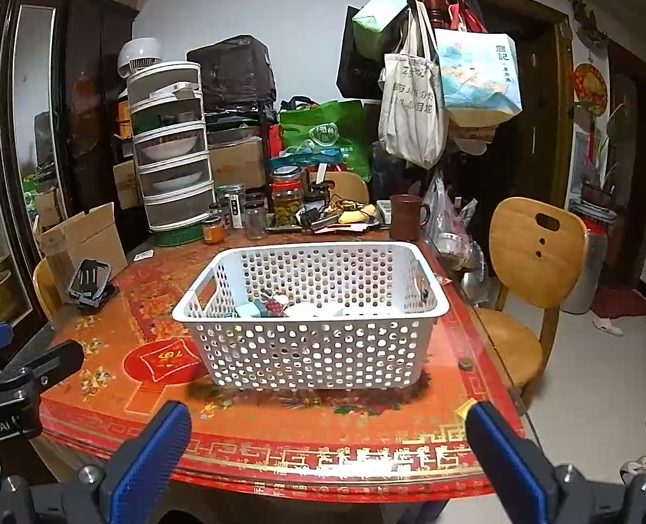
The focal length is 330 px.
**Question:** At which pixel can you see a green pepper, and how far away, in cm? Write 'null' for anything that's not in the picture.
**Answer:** null

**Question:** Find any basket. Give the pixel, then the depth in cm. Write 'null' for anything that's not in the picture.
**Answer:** (316,352), 33.8 cm

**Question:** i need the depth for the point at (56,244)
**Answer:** About 62.2 cm.

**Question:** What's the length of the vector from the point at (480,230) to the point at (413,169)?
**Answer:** About 40.9 cm.

